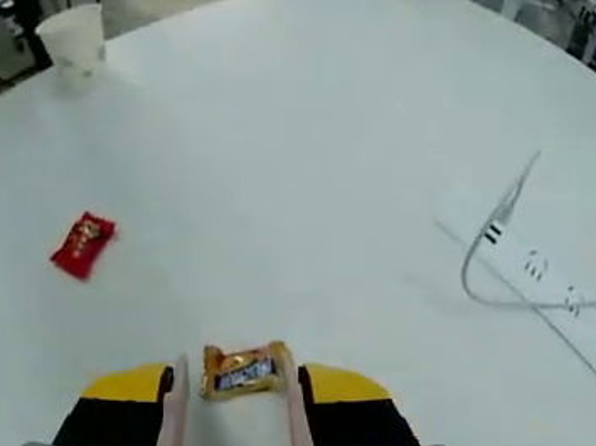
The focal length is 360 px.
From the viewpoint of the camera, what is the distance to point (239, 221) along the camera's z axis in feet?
0.72

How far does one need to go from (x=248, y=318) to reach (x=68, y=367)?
104mm

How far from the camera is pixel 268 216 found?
22.4 cm

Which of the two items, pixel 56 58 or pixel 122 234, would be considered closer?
pixel 122 234

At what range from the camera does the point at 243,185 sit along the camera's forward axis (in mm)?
239

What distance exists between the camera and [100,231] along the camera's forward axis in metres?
0.20

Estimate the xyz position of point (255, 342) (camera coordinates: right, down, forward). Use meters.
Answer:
(-0.020, 0.061, 0.175)

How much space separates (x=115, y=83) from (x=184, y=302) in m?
0.27

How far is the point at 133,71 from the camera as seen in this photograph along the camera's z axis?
0.33 metres

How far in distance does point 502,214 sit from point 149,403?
0.25 m

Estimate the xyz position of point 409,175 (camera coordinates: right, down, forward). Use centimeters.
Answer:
(8.4, -3.3, 25.4)

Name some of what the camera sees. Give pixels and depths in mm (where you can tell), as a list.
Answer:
- red packet (83, 244): 188 mm
- power strip (585, 307)
- white table (332, 155): 262 mm
- small gold-wrapped candy (246, 367): 160 mm
- paper cup (73, 41): 260 mm

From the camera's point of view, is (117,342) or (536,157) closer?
(117,342)

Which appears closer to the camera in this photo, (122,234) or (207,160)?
(122,234)

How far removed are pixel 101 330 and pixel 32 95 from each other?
1.063 feet

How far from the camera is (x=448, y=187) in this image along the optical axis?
0.819 ft

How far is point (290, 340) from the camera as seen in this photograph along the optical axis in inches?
6.97

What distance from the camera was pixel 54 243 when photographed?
19.9cm
